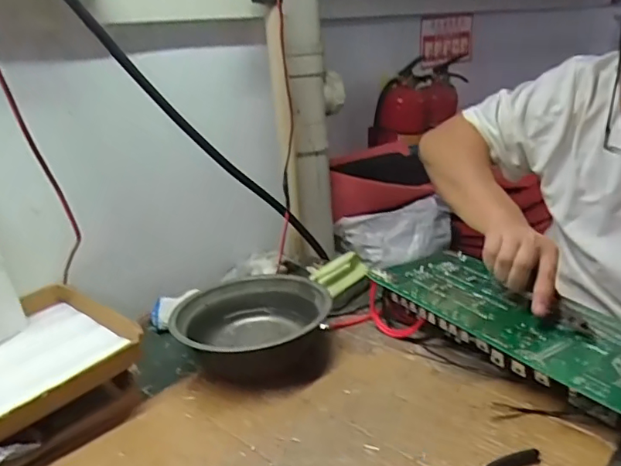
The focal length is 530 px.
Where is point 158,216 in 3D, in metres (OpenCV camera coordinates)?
(-0.218, -0.024, 0.776)

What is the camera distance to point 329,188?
117.2 centimetres

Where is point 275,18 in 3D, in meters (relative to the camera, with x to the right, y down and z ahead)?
(-0.048, -0.296, 0.744)

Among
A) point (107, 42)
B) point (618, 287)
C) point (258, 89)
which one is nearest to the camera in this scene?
point (107, 42)

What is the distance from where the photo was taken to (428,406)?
1.772 ft

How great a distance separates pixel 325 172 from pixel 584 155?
54.2 centimetres

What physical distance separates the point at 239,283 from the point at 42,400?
28.7 cm

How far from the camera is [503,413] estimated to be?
1.684 feet

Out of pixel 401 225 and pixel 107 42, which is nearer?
pixel 107 42

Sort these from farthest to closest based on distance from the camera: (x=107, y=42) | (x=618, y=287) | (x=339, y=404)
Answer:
1. (x=618, y=287)
2. (x=107, y=42)
3. (x=339, y=404)

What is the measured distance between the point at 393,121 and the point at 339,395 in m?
0.964

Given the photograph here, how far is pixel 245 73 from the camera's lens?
2.702 feet

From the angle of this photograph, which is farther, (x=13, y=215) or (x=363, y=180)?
(x=363, y=180)

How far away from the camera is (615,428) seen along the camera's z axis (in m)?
0.480

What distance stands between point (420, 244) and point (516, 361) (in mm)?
776

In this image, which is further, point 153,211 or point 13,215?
point 153,211

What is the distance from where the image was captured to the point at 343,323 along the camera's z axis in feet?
2.300

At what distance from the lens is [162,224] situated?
78.6 centimetres

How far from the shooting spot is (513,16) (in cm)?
184.5

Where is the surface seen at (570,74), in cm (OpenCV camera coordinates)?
(34.8, -21.2, 70.8)

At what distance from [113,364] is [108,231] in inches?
10.51

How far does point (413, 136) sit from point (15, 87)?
98.2cm

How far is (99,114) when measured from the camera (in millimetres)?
675
